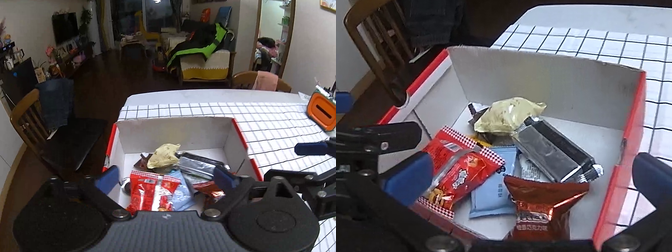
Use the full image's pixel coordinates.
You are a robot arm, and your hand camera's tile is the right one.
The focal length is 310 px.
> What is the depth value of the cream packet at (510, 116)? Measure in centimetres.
36.7 cm
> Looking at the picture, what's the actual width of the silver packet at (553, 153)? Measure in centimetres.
4.7 cm
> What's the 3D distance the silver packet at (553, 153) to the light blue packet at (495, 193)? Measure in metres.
0.079 m
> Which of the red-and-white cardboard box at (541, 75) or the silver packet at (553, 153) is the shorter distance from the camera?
The silver packet
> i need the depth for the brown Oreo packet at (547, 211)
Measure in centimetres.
25.4 cm
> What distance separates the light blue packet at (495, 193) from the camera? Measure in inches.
12.8 in
